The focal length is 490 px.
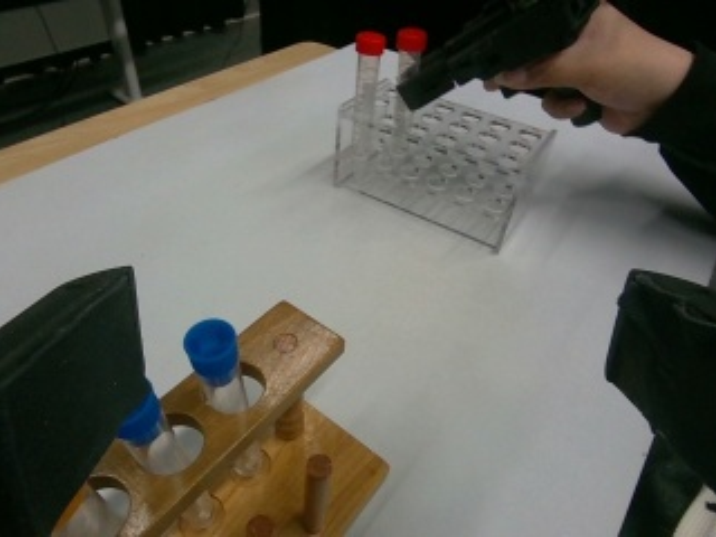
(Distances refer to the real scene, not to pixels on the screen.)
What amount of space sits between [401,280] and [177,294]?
0.515 feet

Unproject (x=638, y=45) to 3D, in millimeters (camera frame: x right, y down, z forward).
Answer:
(182, -145, 325)

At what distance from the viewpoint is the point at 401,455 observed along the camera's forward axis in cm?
25.6

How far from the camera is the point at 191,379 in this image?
178 mm

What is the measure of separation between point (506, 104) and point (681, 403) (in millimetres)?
567

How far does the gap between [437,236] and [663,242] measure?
187 mm

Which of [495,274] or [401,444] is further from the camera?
[495,274]

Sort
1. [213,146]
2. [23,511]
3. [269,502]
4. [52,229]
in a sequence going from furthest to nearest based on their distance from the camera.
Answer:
[213,146], [52,229], [269,502], [23,511]

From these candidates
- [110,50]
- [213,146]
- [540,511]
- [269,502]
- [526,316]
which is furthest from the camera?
[110,50]

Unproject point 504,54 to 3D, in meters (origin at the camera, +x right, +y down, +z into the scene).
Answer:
(0.096, -0.141, 0.325)

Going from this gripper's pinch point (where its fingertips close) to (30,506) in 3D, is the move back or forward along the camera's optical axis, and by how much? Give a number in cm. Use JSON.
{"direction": "back", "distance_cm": 5.5}

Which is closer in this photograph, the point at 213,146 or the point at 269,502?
the point at 269,502

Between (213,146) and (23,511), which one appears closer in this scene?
(23,511)

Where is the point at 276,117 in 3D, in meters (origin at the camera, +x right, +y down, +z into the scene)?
(-0.090, -0.165, 0.526)

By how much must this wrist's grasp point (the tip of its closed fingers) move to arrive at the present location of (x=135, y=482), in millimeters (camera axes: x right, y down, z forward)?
(-74, 60, 36)

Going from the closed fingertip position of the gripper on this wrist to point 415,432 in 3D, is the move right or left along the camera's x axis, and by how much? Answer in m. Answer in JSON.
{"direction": "right", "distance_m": 0.028}

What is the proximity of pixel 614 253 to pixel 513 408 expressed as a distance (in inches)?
7.25

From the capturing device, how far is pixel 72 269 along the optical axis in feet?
1.093

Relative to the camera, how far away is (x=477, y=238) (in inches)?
15.26

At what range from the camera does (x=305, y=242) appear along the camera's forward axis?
0.376 metres

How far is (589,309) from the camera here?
1.140 feet

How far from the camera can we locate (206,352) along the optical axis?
0.149 metres

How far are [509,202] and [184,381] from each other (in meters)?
0.264

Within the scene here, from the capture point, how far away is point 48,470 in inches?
2.45

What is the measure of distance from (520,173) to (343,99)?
0.291 meters

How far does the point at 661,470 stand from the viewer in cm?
26.1

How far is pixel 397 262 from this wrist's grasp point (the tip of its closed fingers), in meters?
0.255
